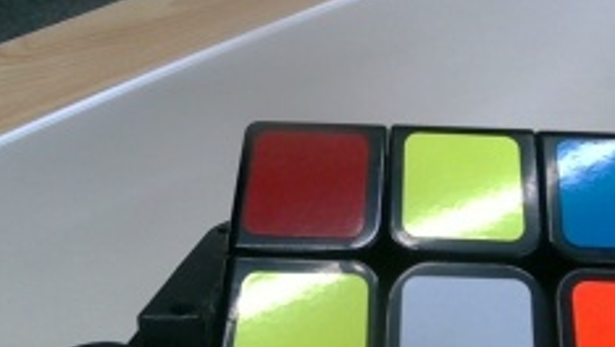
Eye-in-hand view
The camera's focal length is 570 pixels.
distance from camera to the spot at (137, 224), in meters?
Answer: 0.152 meters.
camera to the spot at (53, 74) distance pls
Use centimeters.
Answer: 31.3 centimeters.
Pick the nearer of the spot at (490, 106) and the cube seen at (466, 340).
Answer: The cube seen at (466, 340).
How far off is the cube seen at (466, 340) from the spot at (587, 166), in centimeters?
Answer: 3.1 centimeters.
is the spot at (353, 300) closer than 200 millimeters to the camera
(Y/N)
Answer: Y.
